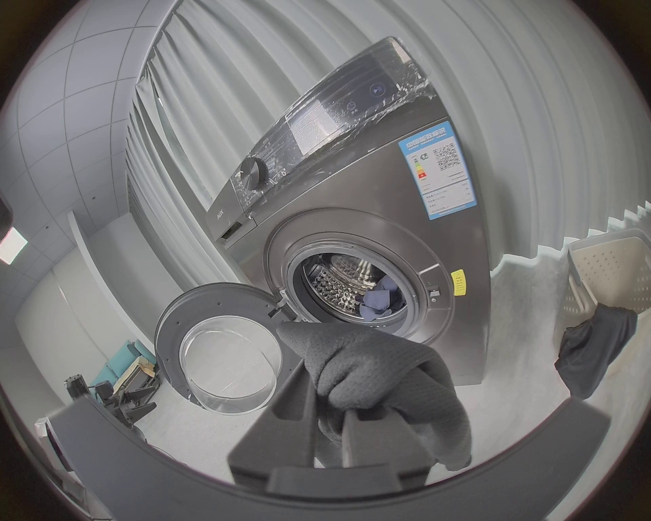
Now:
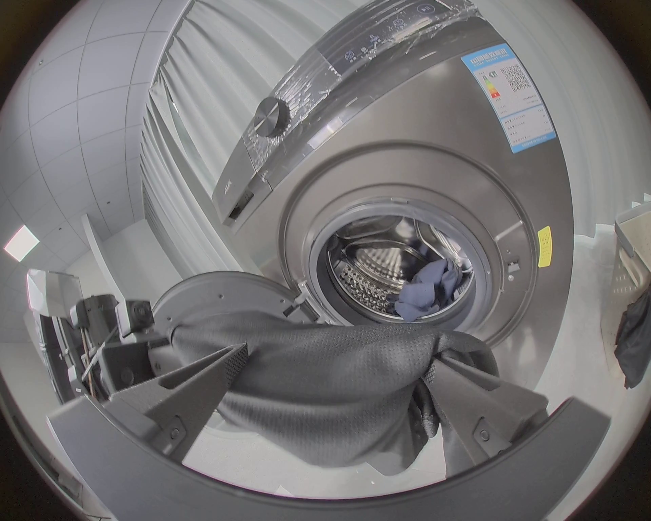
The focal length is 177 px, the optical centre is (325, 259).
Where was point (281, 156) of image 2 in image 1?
[262, 204]
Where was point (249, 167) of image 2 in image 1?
[238, 204]
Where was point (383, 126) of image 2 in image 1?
[334, 195]
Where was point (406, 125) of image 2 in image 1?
[350, 197]
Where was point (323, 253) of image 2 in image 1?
[299, 269]
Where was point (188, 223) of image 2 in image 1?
[175, 221]
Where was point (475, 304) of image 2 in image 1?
[409, 315]
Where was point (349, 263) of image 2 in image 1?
[325, 267]
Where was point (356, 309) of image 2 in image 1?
[326, 310]
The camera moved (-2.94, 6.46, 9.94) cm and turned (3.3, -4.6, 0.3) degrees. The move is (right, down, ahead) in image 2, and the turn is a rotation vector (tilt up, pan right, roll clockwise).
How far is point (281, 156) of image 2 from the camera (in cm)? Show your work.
In image 1: (262, 204)
Lens distortion: too large to triangulate
Depth by eye: about 23.4 cm
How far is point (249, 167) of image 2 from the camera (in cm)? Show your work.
In image 1: (238, 204)
Lens distortion: too large to triangulate
Depth by eye: about 26.8 cm
